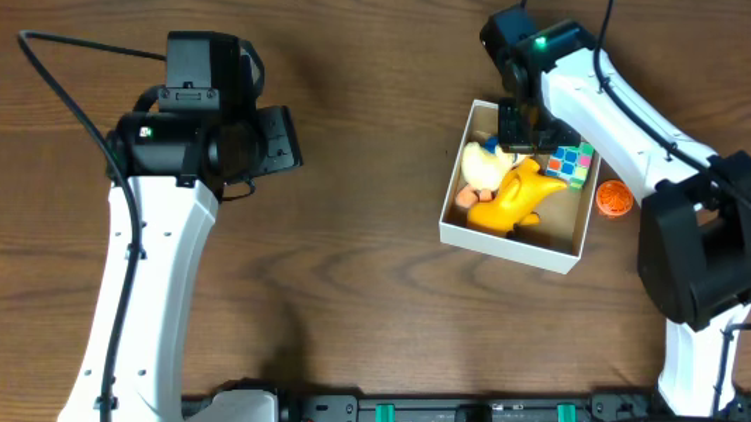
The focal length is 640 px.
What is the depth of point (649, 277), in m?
0.542
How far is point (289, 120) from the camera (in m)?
0.680
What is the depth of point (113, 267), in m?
0.433
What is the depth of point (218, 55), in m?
0.549
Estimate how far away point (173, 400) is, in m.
0.429
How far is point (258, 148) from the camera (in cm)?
62.4
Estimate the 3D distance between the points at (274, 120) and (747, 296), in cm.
46.6
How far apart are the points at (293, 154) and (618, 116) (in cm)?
32.3
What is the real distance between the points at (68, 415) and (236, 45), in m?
0.317
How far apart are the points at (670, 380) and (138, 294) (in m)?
0.516
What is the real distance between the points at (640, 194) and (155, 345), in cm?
37.9
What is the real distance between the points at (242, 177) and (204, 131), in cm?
18.7
